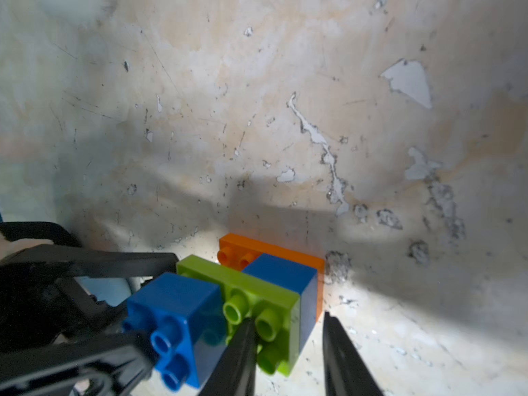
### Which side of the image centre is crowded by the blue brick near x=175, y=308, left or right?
left

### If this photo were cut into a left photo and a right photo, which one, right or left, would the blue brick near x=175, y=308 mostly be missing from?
right

